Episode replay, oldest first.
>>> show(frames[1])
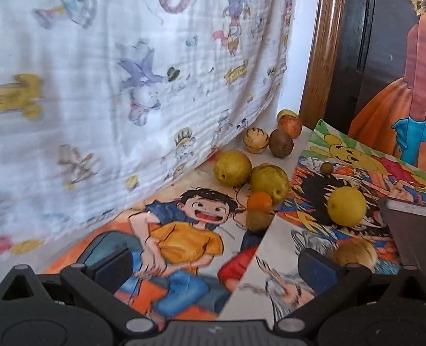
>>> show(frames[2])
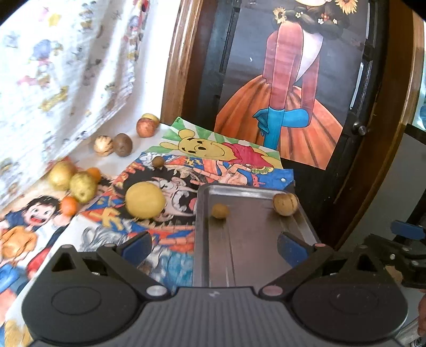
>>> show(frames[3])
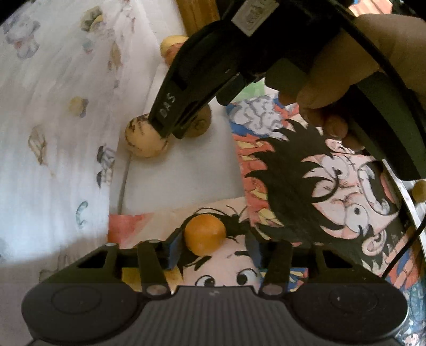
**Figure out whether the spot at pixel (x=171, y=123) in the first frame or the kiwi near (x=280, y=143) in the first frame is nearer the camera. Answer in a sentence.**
Between the spot at pixel (x=171, y=123) in the first frame and the kiwi near (x=280, y=143) in the first frame, the nearer to the camera turns out to be the spot at pixel (x=171, y=123) in the first frame.

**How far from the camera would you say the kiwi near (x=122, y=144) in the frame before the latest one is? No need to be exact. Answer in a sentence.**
As far as I can tell, the kiwi near (x=122, y=144) in the frame before the latest one is 418 millimeters from the camera.

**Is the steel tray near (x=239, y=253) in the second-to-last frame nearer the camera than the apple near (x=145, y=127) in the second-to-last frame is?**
yep

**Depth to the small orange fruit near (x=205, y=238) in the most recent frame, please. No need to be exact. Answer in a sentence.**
The small orange fruit near (x=205, y=238) in the most recent frame is at a depth of 148 millimeters.

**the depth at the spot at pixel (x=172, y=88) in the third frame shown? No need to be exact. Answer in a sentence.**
Measured from the camera, the spot at pixel (x=172, y=88) in the third frame shown is 94 millimeters away.

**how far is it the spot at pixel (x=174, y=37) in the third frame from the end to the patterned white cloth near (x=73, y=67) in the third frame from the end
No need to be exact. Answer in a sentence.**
The estimated distance from the patterned white cloth near (x=73, y=67) in the third frame from the end to the spot at pixel (x=174, y=37) in the third frame from the end is 104 millimeters.

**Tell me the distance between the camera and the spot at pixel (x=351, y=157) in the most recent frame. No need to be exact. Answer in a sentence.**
The spot at pixel (x=351, y=157) in the most recent frame lies at roughly 181 millimeters from the camera.

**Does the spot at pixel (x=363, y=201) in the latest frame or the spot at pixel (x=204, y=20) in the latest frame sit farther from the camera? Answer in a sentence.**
When the spot at pixel (x=363, y=201) in the latest frame and the spot at pixel (x=204, y=20) in the latest frame are compared by camera distance, the farther is the spot at pixel (x=204, y=20) in the latest frame.

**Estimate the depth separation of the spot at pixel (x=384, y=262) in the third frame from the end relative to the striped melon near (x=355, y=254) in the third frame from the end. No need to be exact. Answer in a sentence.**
Relative to the camera, the spot at pixel (x=384, y=262) in the third frame from the end is deeper than the striped melon near (x=355, y=254) in the third frame from the end by 38 millimeters.

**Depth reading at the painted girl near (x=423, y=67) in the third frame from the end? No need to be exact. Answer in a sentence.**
As far as I can tell, the painted girl near (x=423, y=67) in the third frame from the end is 638 millimeters from the camera.

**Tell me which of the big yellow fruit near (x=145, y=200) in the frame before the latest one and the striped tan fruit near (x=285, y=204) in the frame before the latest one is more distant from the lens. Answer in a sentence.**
Of the two, the big yellow fruit near (x=145, y=200) in the frame before the latest one and the striped tan fruit near (x=285, y=204) in the frame before the latest one, the farther is the striped tan fruit.

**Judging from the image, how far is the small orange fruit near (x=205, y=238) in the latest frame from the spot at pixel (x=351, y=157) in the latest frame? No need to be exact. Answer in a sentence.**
The distance from the small orange fruit near (x=205, y=238) in the latest frame to the spot at pixel (x=351, y=157) in the latest frame is 180 millimeters.

